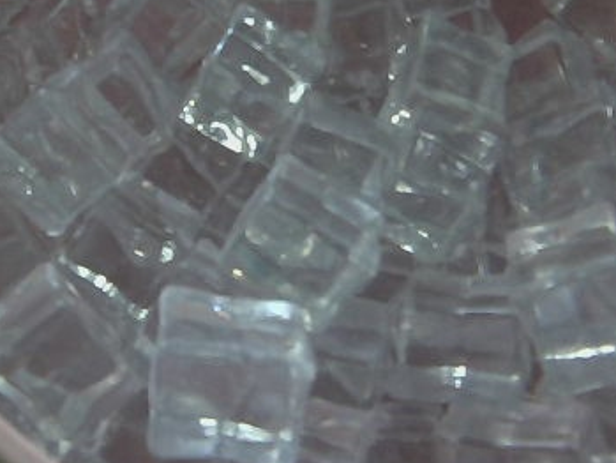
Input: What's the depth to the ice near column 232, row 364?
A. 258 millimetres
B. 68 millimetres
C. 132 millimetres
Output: C. 132 millimetres
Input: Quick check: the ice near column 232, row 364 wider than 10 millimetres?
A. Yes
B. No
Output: A. Yes
